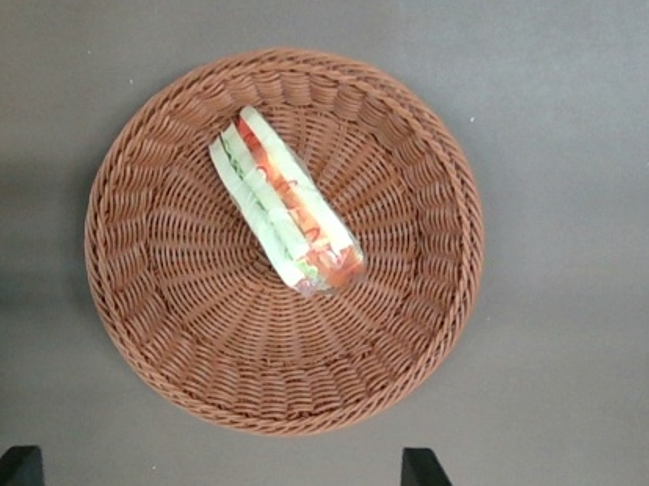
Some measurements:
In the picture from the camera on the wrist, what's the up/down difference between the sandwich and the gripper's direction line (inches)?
up 2.0in
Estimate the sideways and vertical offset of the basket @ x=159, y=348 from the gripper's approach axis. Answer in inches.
left 3.1in / down 2.8in
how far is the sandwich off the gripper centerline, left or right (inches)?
right 0.9in
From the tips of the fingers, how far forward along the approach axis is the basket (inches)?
12.7in
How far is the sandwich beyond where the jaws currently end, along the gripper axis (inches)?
9.9in
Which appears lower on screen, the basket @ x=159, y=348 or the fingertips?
the fingertips
